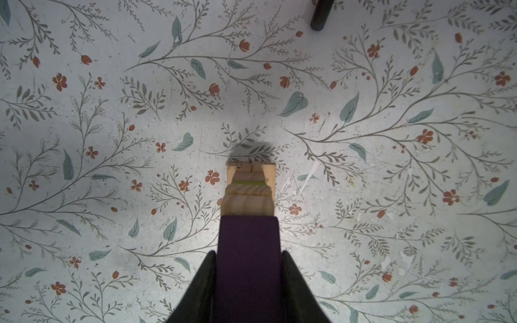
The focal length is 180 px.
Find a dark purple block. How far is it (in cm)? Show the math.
Position in the image: (248, 301)
Edge pixels: (216, 269), (281, 269)
Size in the image = 281 - 216 = 65 px
Actual size ≈ 2.9 cm
Depth = focal length × actual size / size in the image = 180 × 2.9 / 65 = 8.0 cm
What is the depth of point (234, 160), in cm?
21.1
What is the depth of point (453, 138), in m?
0.201
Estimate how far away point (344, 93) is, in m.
0.197
